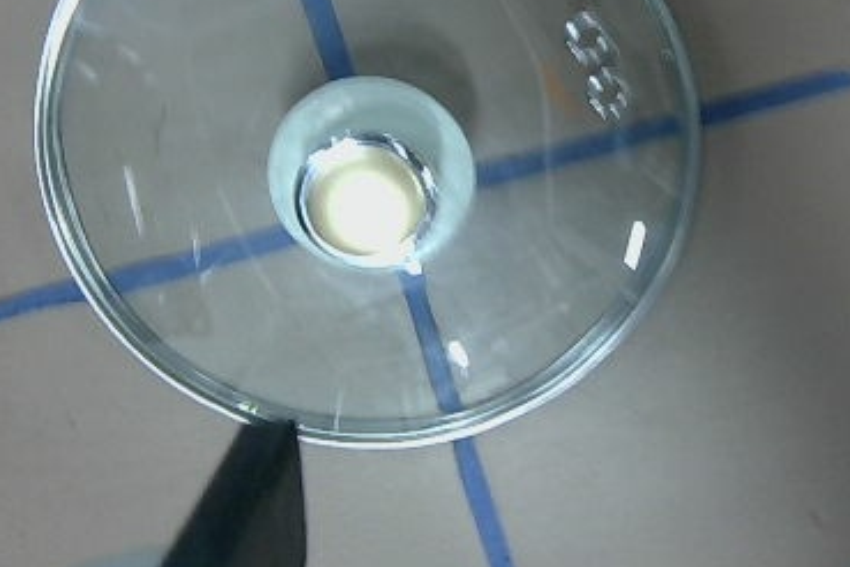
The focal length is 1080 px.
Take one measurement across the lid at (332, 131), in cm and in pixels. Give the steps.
Physical size ≈ 24.0 cm
Endpoints: (38, 131), (696, 131)
Apparent size = 696 - 38 = 658 px
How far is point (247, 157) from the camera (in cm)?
39.7
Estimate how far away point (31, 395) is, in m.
0.420
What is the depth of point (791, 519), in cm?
47.0
